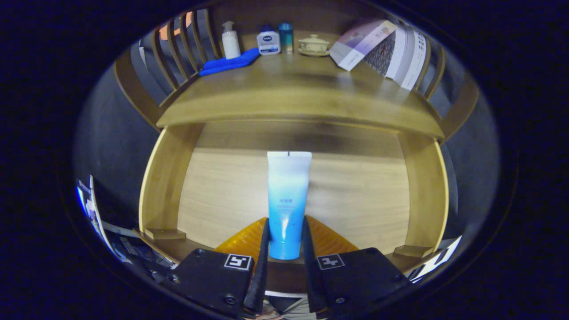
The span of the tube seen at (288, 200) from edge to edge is 32 mm.
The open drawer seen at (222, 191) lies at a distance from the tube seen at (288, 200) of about 170 mm.
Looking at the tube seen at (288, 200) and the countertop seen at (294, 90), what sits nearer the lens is the tube.
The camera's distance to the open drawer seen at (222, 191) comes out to 235 mm.
